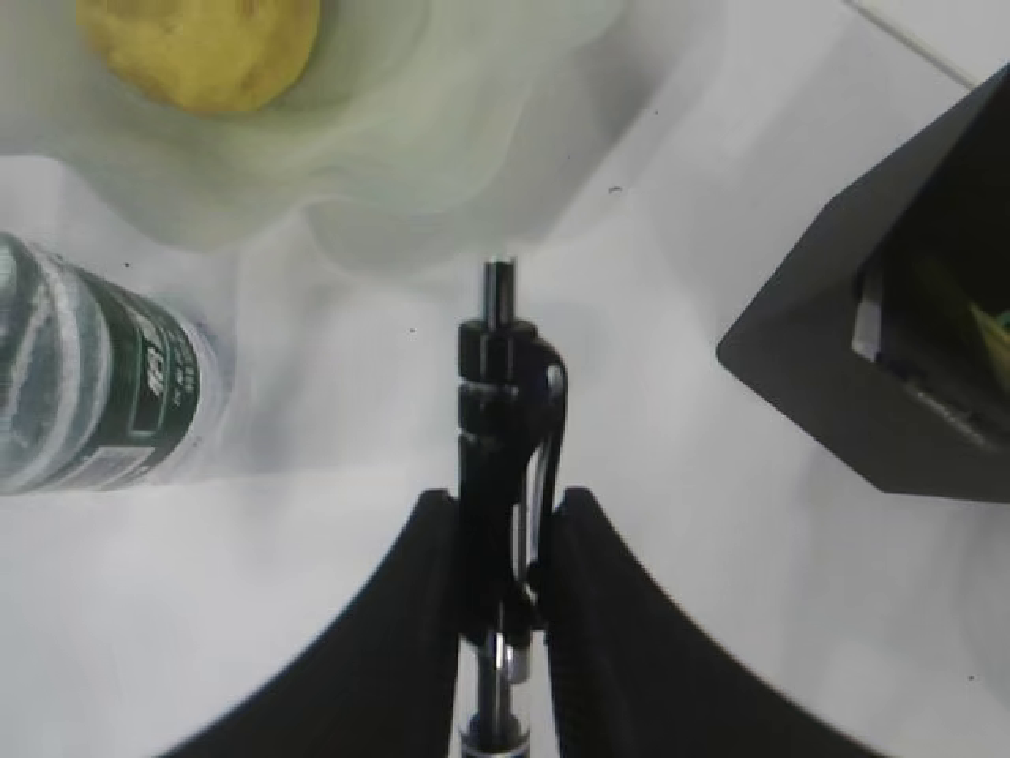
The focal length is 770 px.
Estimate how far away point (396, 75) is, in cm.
27.5
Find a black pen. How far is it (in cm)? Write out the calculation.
Position in the image: (502, 428)
Opposite edges: (458, 507), (554, 510)
Size in the image = sqrt((554 - 458)^2 + (510 - 507)^2) = 96 px
Actual size ≈ 1.3 cm
Distance from the camera = focal length * actual size / size in the image = 770 * 1.3 / 96 = 10.4 cm
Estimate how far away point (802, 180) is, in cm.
27.2
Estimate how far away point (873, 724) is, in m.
0.25
